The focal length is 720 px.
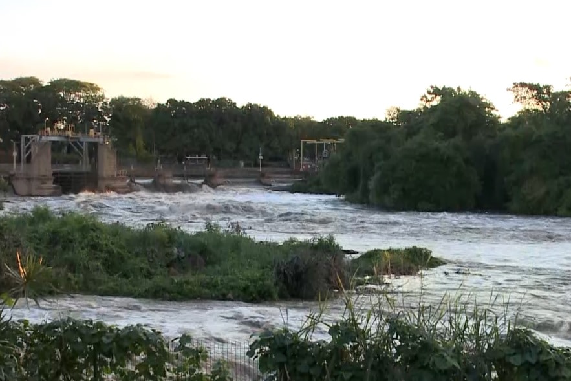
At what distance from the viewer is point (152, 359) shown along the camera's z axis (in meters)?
5.73

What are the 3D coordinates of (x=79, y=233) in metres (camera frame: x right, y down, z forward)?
(-4.81, 1.00, 16.81)

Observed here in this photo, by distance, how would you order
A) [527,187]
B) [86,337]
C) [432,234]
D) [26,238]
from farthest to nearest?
[527,187], [432,234], [26,238], [86,337]

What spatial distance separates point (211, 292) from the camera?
14258 mm

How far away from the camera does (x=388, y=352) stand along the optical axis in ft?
17.7

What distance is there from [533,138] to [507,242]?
24.5m

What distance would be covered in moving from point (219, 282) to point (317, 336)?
4769mm

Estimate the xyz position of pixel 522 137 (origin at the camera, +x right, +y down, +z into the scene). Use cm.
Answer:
(1735, -388, 5259)

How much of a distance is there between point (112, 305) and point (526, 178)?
4252 centimetres

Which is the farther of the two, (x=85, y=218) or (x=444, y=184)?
(x=444, y=184)

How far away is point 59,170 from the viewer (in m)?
72.1

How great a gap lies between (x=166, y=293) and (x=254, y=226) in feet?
73.2

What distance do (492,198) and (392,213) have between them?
1036 cm

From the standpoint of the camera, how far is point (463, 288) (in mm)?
16641

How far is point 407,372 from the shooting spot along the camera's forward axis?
17.1 feet

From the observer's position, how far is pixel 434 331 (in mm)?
5520

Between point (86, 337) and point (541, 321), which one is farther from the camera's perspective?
point (541, 321)

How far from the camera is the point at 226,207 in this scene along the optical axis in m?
46.7

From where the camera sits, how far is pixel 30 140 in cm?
7444

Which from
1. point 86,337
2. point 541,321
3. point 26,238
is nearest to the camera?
point 86,337

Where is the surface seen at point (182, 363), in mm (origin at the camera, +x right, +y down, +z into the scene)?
(-922, 1548, 6449)

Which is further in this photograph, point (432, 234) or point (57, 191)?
point (57, 191)

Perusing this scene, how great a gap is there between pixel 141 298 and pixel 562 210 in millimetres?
39023
